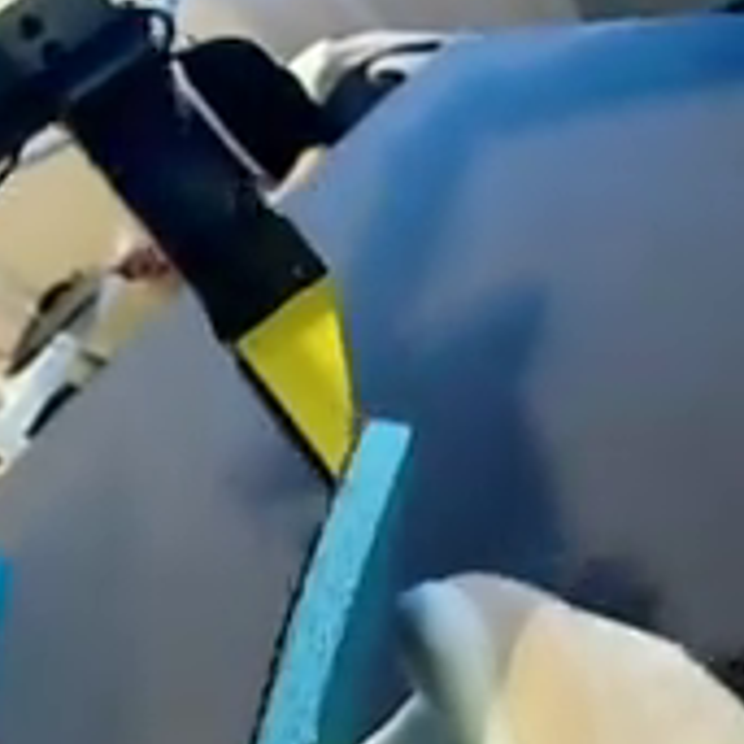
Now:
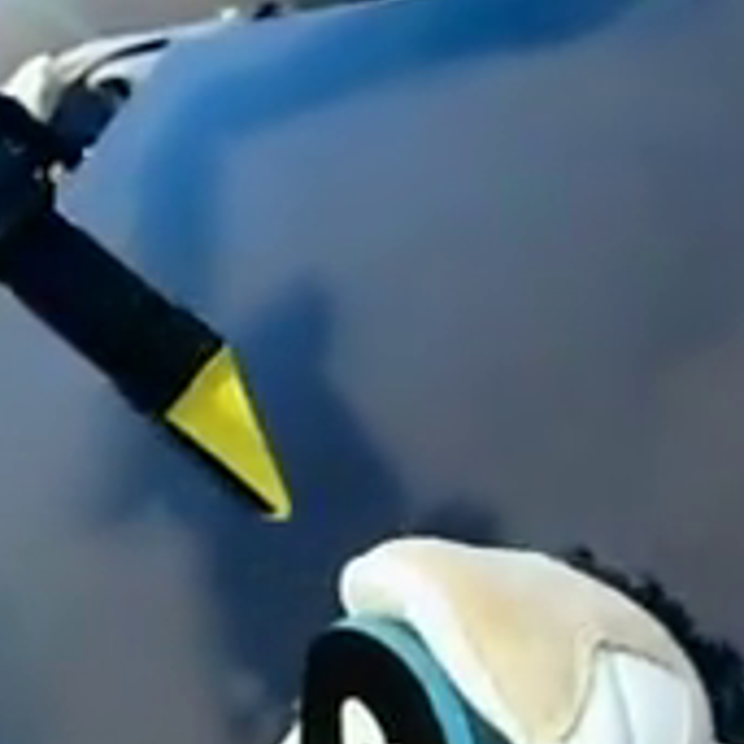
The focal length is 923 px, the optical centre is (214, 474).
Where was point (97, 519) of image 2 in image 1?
[248, 502]
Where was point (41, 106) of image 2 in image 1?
[317, 84]
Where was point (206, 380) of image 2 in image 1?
[295, 313]
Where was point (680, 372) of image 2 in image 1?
out of view
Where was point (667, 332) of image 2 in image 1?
out of view
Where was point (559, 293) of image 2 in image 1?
out of view
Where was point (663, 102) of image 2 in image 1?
out of view
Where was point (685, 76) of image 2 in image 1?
out of view
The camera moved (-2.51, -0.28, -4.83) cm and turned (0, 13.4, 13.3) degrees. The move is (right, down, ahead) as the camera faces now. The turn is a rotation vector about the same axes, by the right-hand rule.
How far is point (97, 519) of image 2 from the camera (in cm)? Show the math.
In image 1: (248, 502)
Lens distortion: small
With the camera's turn undone = (248, 502) rotated by (0, -13.4, -13.3) degrees = (37, 519)
Shift in x = 37 - 97 = -60 px
Pixels from centre = 37 - 214 = -177 px
Depth = (focal length * move right - pixels from centre * move ahead) / shift = (923 * (-2.51) - (-177) * (-4.83)) / (-60) = (-2316.73 - 854.91) / (-60) = -3171.64 / (-60) = 52.9 cm
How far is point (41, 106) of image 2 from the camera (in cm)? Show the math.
In image 1: (317, 84)
Lens distortion: too large to triangulate
Depth by eye ~ 155.3 cm
